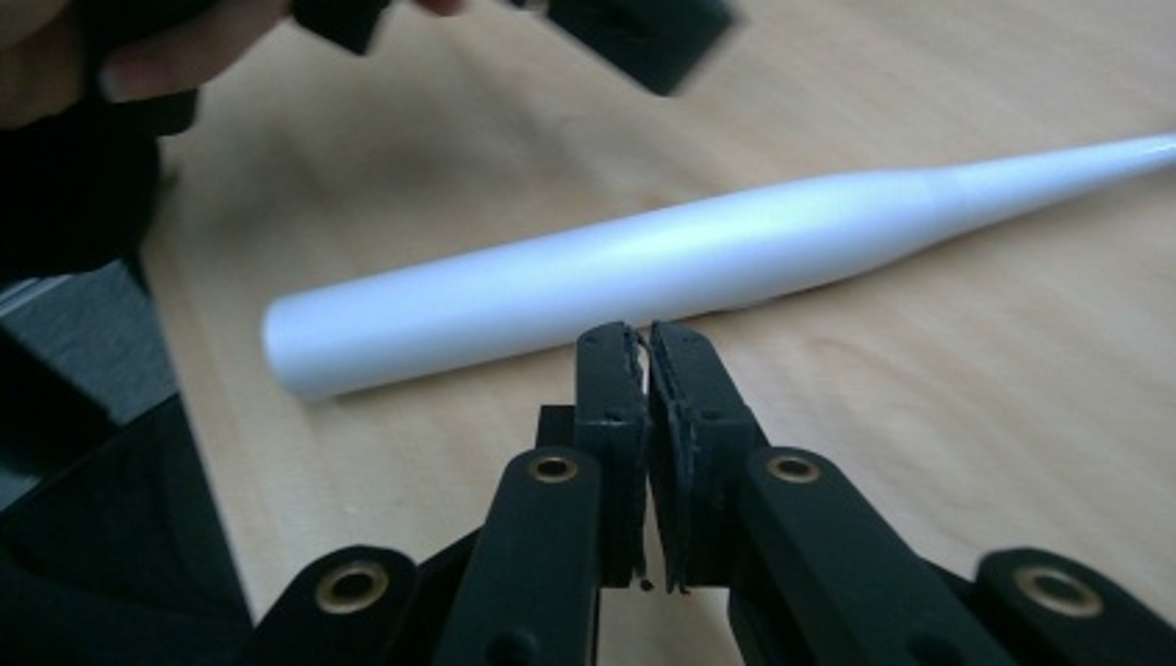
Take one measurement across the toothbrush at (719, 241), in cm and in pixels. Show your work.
Actual size ≈ 2.5 cm
Edge pixels: (710, 198), (733, 307)
Size in the image = √((733 - 710)² + (307 - 198)²) = 111 px
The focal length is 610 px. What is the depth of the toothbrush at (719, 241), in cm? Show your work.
Depth = focal length × actual size / size in the image = 610 × 2.5 / 111 = 13.7 cm
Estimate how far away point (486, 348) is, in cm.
13.6
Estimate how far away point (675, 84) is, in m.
0.142
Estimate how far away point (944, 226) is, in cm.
13.1
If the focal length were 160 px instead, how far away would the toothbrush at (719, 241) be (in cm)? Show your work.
Depth = focal length × actual size / size in the image = 160 × 2.5 / 111 = 3.6 cm
